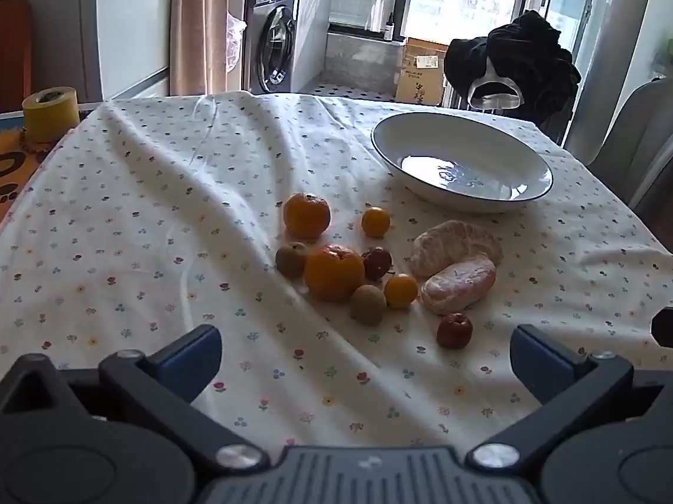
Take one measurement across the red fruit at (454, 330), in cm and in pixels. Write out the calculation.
True span ~ 2.6 cm
Opposite edges: (450, 349), (459, 313)
Apparent span = sqrt((459 - 450)**2 + (349 - 313)**2) = 37 px
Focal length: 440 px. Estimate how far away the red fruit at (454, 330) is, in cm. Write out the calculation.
Depth = focal length * true span / apparent span = 440 * 2.6 / 37 = 30.9 cm
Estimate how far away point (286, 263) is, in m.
0.316
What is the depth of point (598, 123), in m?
1.327
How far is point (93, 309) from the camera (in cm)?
26.1
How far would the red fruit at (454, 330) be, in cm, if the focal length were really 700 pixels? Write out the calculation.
Depth = focal length * true span / apparent span = 700 * 2.6 / 37 = 49.2 cm
